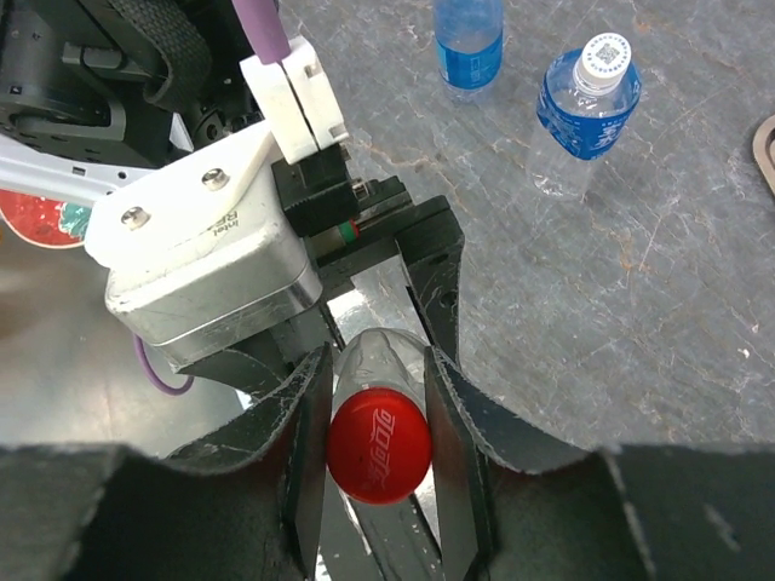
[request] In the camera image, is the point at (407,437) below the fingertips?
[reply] yes
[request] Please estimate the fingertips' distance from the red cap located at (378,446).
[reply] 3 cm
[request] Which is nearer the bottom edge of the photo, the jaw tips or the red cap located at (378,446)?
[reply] the red cap located at (378,446)
